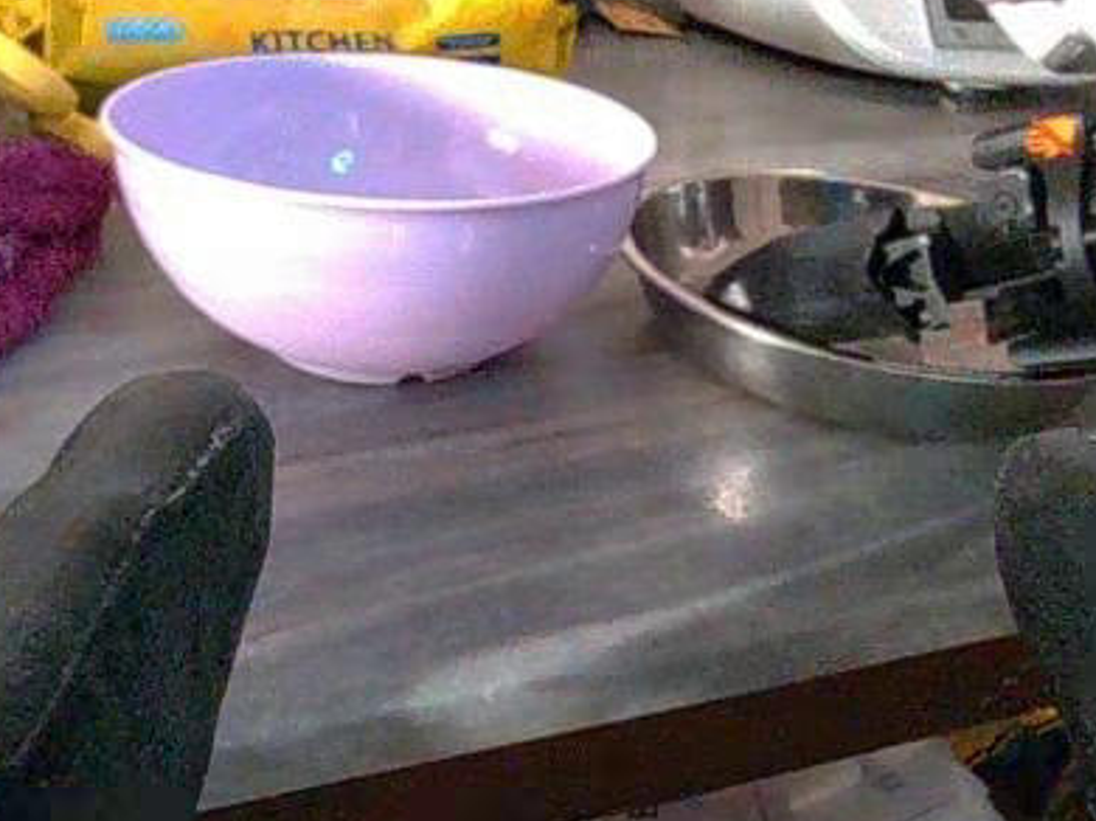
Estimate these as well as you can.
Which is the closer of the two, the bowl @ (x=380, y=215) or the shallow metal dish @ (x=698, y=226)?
bowl
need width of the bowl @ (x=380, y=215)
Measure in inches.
4.7
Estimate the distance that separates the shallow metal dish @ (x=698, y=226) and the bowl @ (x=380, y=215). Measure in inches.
5.8
